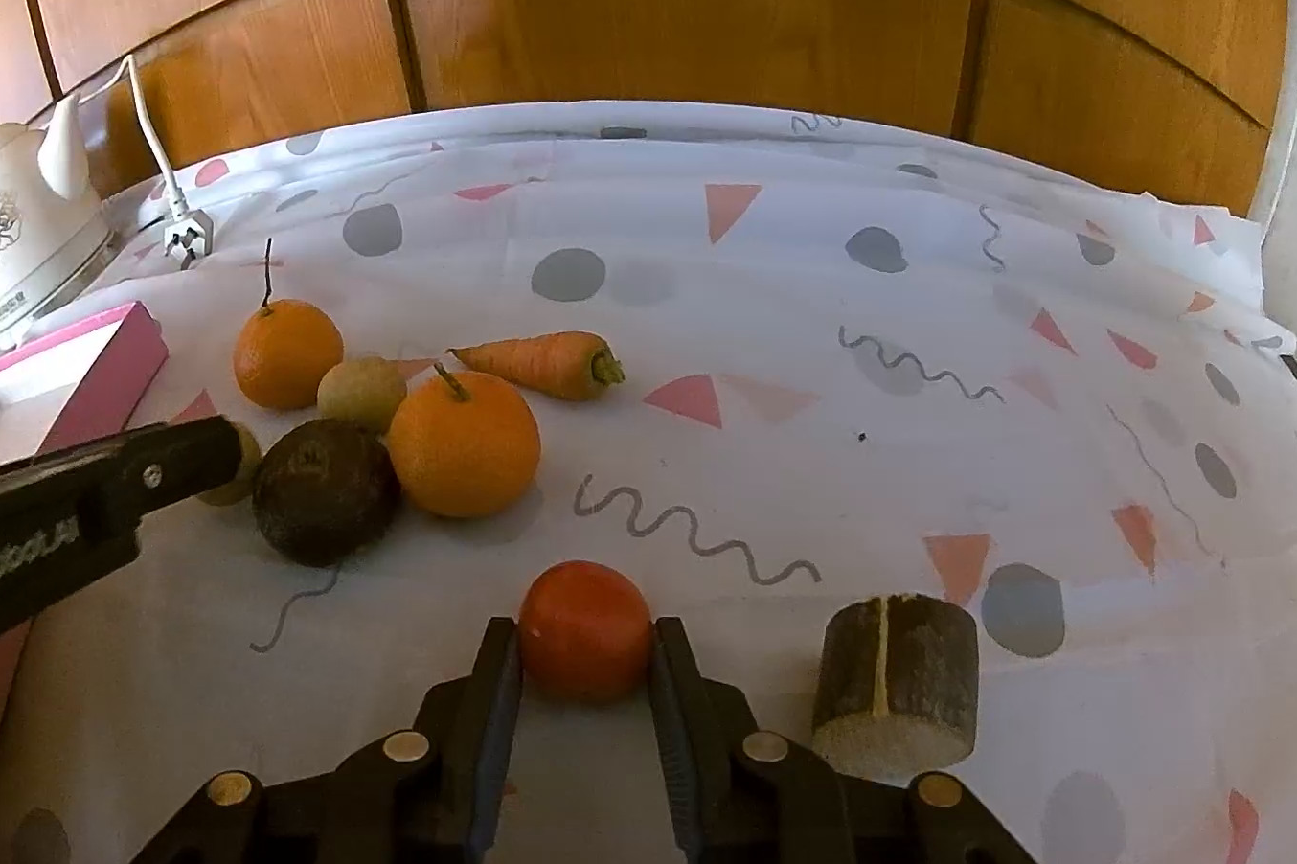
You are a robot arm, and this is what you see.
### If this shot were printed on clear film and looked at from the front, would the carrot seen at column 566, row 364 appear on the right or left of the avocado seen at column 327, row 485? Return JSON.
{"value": "right"}

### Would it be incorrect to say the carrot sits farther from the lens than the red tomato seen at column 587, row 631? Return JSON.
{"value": "no"}

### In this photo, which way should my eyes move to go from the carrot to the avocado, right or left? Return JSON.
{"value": "left"}

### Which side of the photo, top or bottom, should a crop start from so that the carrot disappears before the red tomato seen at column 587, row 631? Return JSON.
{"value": "top"}

